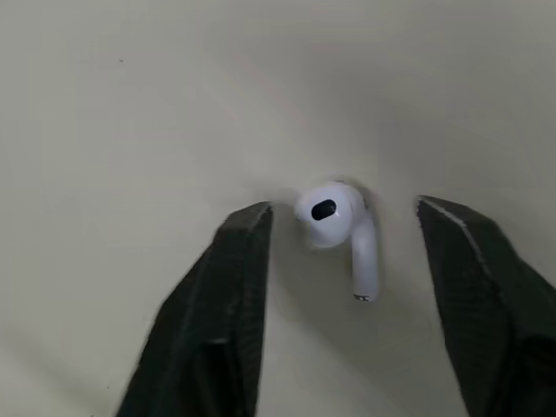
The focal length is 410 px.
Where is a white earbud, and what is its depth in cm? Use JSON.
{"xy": [335, 213], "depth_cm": 10.0}
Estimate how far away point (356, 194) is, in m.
0.10
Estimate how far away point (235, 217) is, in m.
0.09
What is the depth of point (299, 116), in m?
0.11
